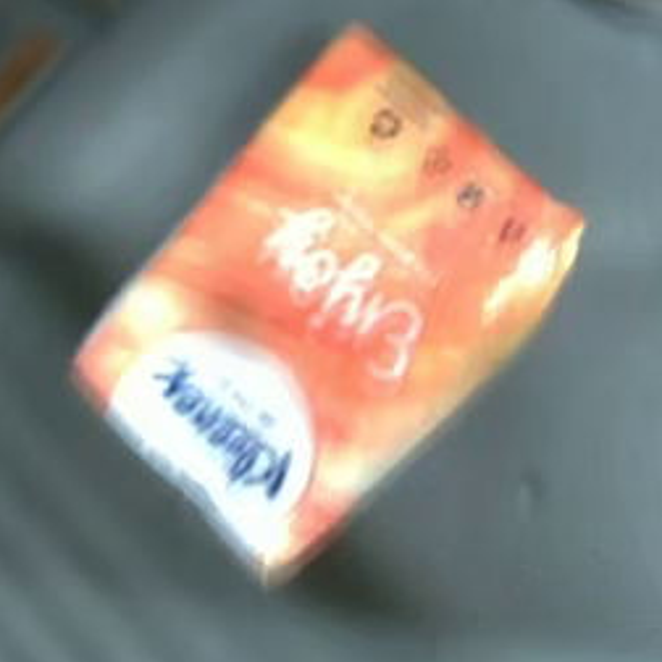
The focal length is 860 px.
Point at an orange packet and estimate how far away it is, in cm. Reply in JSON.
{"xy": [345, 292], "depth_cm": 13.9}
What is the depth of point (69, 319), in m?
0.177
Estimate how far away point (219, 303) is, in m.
0.143
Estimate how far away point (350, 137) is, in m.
0.137
